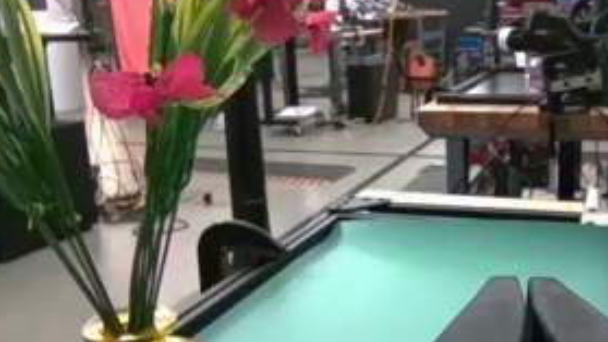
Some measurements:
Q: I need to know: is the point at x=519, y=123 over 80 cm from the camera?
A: Yes.
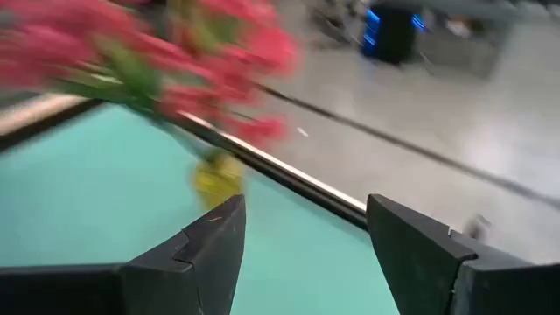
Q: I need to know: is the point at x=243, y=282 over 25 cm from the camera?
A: Yes.
